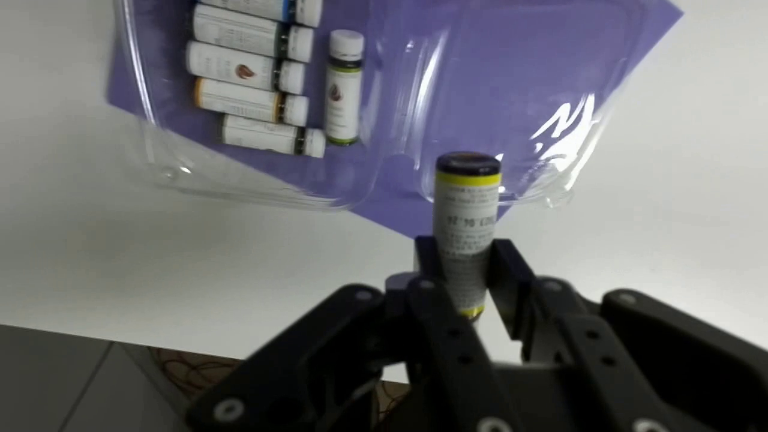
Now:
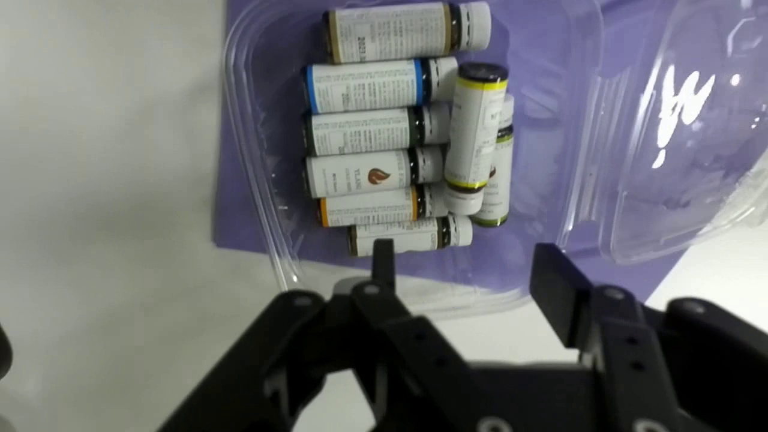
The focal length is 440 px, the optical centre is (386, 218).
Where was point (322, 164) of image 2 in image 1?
[199, 47]
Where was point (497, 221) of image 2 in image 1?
[344, 141]
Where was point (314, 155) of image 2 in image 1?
[194, 39]
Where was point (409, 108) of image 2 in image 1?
[279, 23]
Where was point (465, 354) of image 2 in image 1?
[312, 258]
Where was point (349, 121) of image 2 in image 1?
[225, 18]
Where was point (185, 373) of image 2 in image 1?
[64, 213]
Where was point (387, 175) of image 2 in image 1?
[253, 74]
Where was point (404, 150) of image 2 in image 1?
[270, 58]
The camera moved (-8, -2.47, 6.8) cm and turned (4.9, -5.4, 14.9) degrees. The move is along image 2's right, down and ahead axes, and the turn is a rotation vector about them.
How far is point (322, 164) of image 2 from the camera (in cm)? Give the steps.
Same point in image 1: (199, 47)
Lens distortion: small
Corrected for the turn = (199, 47) rotated by (-4.9, 5.4, -14.9) degrees = (219, 139)
Disparity in x = 219 - 322 = -103 px
Pixels from centre = 219 - 386 = -167 px
Depth = (focal length * move right - pixels from centre * move ahead) / disparity = (440 * (-8) - (-167) * 6.8) / (-103) = (-3520 - (-1135.6)) / (-103) = -2384.4 / (-103) = 23.1 cm
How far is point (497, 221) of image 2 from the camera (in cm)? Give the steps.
Same point in image 1: (344, 141)
Lens distortion: small
Corrected for the turn = (344, 141) rotated by (-4.9, 5.4, -14.9) degrees = (372, 187)
Disparity in x = 372 - 497 = -125 px
Pixels from centre = 372 - 386 = -14 px
Depth = (focal length * move right - pixels from centre * move ahead) / disparity = (440 * (-8) - (-14) * 6.8) / (-125) = (-3520 - (-95.2)) / (-125) = -3424.8 / (-125) = 27.4 cm
